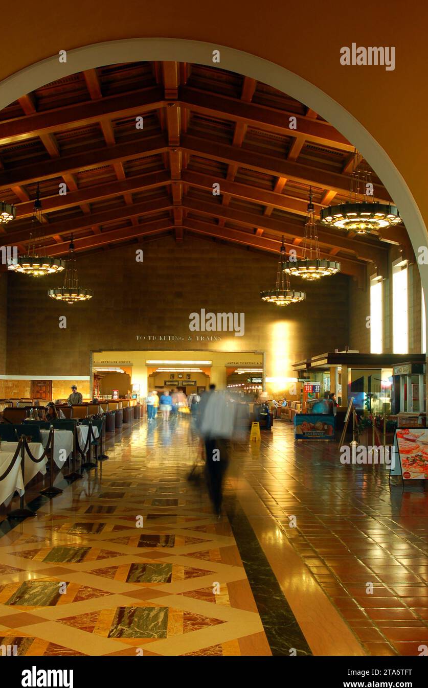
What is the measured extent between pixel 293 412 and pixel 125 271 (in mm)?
9009

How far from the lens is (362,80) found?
6586 millimetres

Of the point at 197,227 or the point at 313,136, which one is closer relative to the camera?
the point at 313,136

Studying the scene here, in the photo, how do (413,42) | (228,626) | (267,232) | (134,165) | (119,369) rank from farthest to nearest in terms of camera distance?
(119,369), (267,232), (134,165), (413,42), (228,626)

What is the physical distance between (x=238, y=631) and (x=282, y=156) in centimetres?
1490

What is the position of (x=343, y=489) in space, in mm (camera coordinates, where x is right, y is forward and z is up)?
(1627, 8189, -1829)

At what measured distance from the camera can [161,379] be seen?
3885cm

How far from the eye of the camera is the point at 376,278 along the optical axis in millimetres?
23125

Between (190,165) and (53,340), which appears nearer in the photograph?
(190,165)

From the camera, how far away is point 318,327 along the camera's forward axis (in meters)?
27.2

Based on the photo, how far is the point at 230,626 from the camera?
341 cm

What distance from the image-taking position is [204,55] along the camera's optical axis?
6.64m

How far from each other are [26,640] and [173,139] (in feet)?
51.0

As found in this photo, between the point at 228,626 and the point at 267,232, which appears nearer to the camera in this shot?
the point at 228,626

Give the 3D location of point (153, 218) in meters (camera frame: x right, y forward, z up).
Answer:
(-2.32, 24.98, 4.80)

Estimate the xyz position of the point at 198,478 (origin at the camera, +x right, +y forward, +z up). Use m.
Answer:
(-0.22, 9.00, -1.85)

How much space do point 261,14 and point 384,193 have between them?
10.1 meters

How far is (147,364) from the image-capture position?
2820 centimetres

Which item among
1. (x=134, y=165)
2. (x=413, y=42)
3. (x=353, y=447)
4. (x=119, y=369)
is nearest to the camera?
(x=413, y=42)

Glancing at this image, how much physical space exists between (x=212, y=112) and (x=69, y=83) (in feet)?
10.3

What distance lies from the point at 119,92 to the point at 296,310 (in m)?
14.9

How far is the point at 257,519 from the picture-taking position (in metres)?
6.24

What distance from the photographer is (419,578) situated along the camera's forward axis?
430cm
